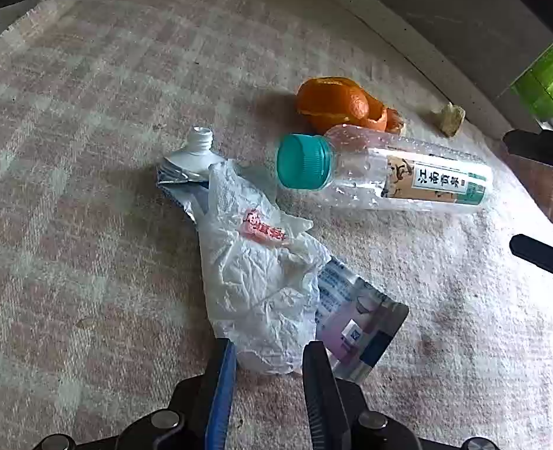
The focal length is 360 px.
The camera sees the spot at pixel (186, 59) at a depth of 10 inches.
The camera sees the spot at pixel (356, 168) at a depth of 8 inches.
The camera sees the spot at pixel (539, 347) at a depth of 10 inches.
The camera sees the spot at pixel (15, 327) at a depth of 5 inches.
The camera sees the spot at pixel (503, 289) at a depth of 11 inches.
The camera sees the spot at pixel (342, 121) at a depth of 10 inches.
